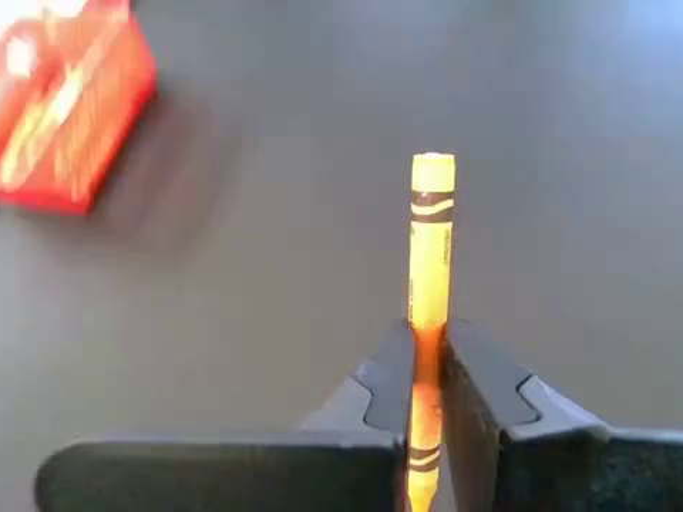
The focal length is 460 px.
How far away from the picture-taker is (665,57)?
268 millimetres

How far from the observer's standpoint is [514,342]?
0.219 meters

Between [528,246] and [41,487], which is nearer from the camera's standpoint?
[41,487]

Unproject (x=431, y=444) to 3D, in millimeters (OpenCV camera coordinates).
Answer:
(19, 39, 94)

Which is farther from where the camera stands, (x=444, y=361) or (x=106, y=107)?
(x=106, y=107)

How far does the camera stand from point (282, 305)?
0.259m

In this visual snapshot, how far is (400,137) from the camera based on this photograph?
0.290 metres

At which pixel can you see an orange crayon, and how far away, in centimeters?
[430, 270], 9.2 centimeters

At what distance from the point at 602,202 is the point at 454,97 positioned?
0.113 m

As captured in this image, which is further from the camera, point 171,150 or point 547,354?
point 171,150

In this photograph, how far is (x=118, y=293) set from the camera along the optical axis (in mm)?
290

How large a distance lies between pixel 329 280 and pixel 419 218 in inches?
6.70

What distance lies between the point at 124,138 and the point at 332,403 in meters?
0.347

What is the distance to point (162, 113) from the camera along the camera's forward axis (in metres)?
0.355

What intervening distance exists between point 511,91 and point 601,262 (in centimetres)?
12.4

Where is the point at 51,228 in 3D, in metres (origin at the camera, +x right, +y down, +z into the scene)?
(-0.204, -0.019, 0.330)

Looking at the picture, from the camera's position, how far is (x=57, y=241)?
32.3cm

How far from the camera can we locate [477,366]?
0.075m
